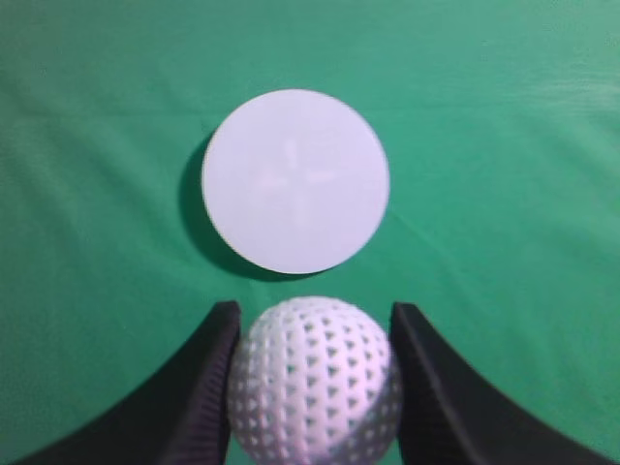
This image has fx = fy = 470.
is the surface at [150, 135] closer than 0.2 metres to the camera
No
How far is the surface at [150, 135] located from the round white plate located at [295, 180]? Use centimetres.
11.5 centimetres
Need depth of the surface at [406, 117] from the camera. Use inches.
12.4 inches
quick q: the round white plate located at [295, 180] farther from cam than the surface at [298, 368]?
Yes
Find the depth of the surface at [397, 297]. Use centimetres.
29.7 centimetres
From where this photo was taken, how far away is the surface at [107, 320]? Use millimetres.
325 millimetres
